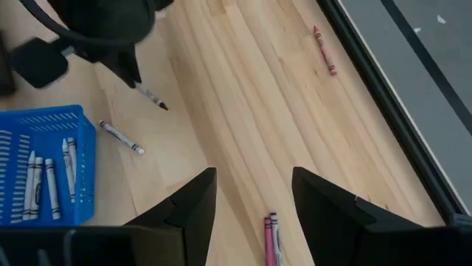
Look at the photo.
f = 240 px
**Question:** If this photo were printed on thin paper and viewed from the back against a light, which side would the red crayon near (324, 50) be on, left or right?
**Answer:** Left

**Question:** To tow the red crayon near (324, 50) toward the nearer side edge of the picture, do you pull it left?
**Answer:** No

